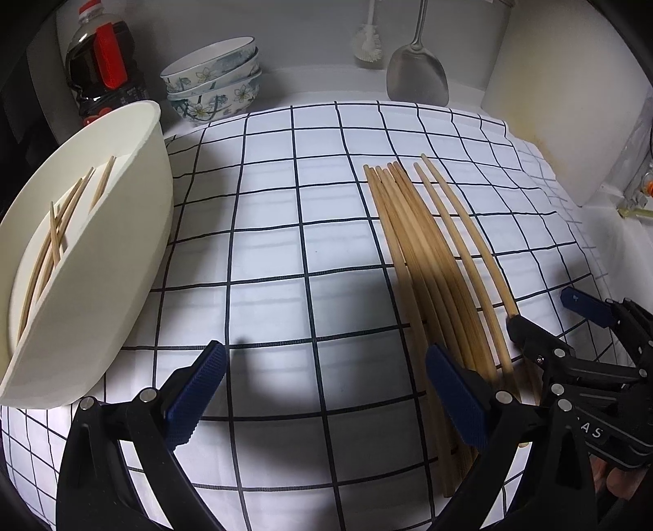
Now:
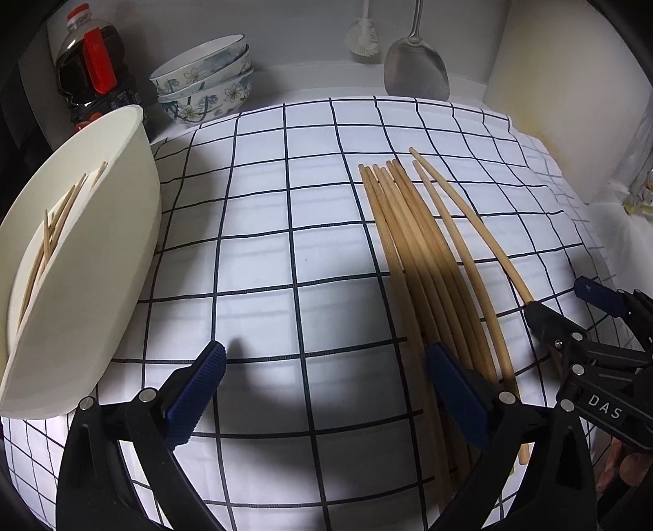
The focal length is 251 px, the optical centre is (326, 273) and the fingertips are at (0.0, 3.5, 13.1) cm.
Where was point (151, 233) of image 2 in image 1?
[165, 224]
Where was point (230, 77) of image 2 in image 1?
[240, 78]
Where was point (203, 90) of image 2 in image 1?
[214, 89]
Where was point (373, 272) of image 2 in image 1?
[378, 264]
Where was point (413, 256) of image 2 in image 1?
[414, 251]
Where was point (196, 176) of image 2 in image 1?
[207, 172]
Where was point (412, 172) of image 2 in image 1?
[413, 173]
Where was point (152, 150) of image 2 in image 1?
[165, 145]
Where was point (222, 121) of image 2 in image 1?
[231, 120]
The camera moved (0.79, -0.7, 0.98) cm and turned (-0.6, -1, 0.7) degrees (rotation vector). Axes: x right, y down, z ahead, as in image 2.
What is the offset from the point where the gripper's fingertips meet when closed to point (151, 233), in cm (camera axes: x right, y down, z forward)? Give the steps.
Same point in image 1: (165, 224)
Lens distortion: too large to triangulate
Depth by eye ≈ 12.9 cm
Right of the camera ≈ -11.1 cm
Down from the camera ≈ -2.5 cm
Offset = (right, down, depth) − fingertips = (-11.1, -2.5, 12.9) − (0.0, 3.5, 13.1) = (-11.1, -6.0, -0.2) cm
Between the fingers? no
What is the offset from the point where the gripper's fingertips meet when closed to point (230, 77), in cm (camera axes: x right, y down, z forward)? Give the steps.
Same point in image 1: (240, 78)
Lens distortion: too large to triangulate
Depth by eye ≈ 18.4 cm
Right of the camera ≈ -9.8 cm
Down from the camera ≈ -20.0 cm
Offset = (right, down, depth) − fingertips = (-9.8, -20.0, 18.4) − (0.0, 3.5, 13.1) = (-9.8, -23.5, 5.3) cm
Between the fingers? no
